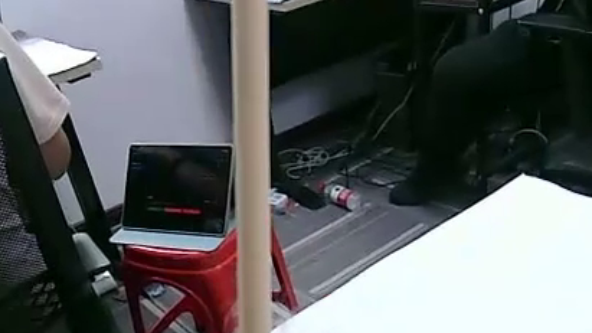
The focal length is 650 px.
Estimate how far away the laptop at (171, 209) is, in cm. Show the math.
True size ≈ 21.7 cm
Edges: (170, 247), (174, 144)
Size in pixels = √((174 − 170)² + (247 − 144)²) = 103 px
Distance from the camera = focal length × true size ÷ size in pixels = 650 × 21.7 ÷ 103 = 136.9 cm
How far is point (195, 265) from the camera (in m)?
1.30
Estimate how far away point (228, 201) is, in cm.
131.8
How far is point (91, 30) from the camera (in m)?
1.96
